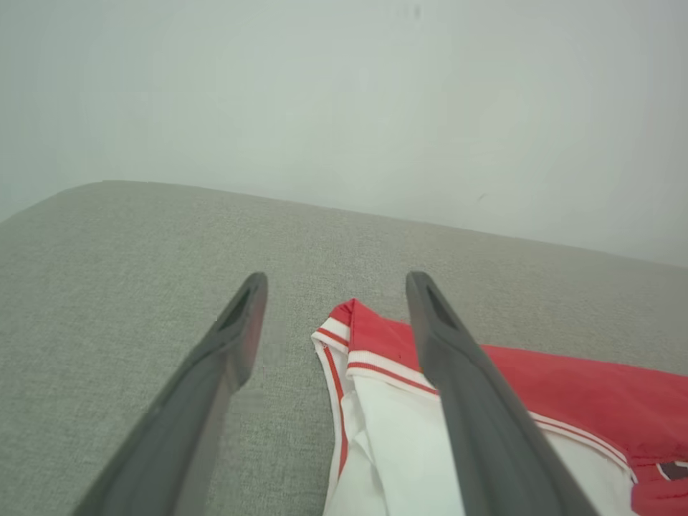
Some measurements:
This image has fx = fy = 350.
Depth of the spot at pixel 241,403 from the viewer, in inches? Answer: 7.7 inches
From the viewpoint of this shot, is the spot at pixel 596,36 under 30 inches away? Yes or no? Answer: Yes
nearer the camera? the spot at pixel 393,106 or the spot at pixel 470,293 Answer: The spot at pixel 470,293
